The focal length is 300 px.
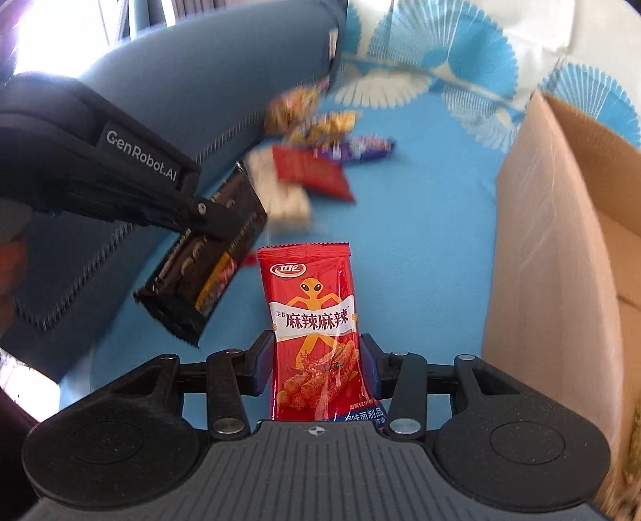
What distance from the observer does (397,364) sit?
9.5 cm

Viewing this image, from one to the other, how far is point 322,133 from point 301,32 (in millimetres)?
207

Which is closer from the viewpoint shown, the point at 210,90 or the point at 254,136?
the point at 210,90

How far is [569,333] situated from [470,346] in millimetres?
112

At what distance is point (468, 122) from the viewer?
1.260ft

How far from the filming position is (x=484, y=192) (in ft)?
0.971

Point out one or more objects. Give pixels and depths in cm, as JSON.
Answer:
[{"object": "cardboard box", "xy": [561, 240], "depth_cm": 11.9}, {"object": "red packet", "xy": [313, 320], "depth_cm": 14.4}]

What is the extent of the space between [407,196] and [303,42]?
0.937 ft

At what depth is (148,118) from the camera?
19.8 centimetres

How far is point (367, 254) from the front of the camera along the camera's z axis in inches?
9.68

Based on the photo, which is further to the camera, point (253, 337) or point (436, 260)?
point (436, 260)

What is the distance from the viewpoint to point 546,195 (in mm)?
151

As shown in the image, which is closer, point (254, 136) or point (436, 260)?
point (436, 260)

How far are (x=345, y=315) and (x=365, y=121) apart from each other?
32.7 centimetres

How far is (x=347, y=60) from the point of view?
45.4 cm

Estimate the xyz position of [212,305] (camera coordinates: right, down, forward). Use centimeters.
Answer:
(-6.4, 2.2, 17.5)

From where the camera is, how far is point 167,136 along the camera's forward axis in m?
0.226

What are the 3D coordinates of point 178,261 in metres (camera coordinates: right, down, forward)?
(-0.076, -0.004, 0.153)
